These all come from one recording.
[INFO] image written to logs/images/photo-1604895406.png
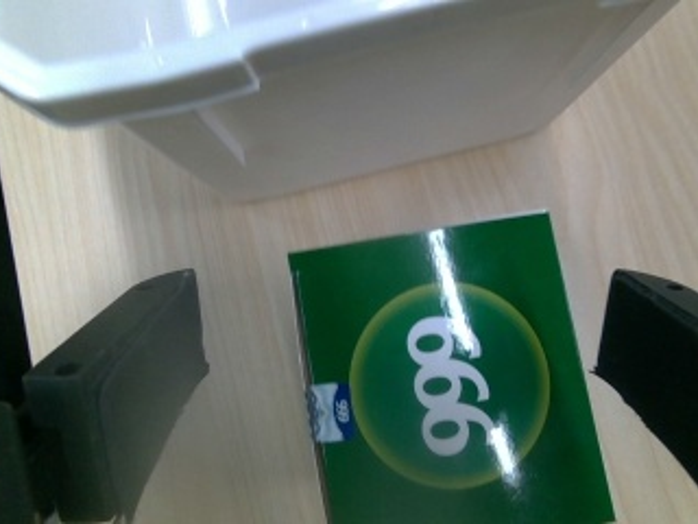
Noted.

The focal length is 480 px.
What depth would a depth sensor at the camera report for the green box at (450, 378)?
5 inches.

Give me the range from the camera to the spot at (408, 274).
5 inches.

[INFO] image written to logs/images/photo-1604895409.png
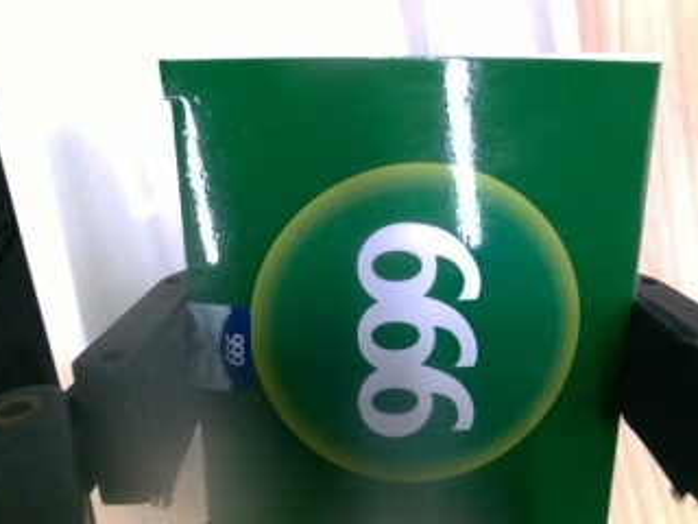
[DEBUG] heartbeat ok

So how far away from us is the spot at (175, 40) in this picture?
10 inches.

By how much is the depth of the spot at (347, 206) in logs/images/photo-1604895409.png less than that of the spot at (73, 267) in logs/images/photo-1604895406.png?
6 inches.

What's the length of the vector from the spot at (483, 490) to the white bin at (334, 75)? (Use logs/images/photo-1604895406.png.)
4 inches.

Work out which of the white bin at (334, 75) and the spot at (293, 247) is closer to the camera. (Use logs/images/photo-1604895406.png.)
The white bin at (334, 75).

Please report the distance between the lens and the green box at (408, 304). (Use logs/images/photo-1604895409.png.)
3 inches.

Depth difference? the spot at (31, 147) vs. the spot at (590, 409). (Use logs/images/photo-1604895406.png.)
4 inches.

